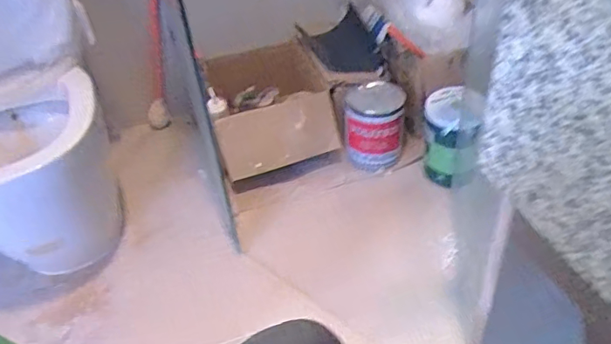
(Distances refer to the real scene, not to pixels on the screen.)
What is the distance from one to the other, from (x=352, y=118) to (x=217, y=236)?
478 mm

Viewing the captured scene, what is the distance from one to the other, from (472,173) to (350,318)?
0.488m

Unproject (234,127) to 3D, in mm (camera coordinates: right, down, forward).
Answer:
(-190, -118, 1415)

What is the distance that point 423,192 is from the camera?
4.677ft

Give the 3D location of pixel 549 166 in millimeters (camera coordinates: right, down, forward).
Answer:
(188, -4, 404)

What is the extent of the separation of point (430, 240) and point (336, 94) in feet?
1.560

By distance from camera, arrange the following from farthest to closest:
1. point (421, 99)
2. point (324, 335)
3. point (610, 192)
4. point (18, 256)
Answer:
point (421, 99), point (18, 256), point (324, 335), point (610, 192)

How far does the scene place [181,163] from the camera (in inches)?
61.19

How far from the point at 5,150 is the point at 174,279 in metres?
0.557

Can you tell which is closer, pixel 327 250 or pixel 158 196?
pixel 327 250

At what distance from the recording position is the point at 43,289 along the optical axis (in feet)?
4.129

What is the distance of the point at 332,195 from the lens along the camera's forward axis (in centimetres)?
145.4

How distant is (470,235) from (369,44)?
1.955ft

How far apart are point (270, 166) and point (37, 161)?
59.9cm

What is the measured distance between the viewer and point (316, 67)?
5.302 ft

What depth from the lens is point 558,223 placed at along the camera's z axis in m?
0.414

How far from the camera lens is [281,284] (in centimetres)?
126.4

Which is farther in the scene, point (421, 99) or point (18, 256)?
point (421, 99)

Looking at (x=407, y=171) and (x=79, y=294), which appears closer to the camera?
(x=79, y=294)

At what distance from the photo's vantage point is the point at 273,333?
654 millimetres

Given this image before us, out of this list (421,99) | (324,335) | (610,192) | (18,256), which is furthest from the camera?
(421,99)

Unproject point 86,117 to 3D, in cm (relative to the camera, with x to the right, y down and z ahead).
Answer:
(-53.1, -13.2, 129.2)

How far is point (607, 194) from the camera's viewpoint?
0.357m
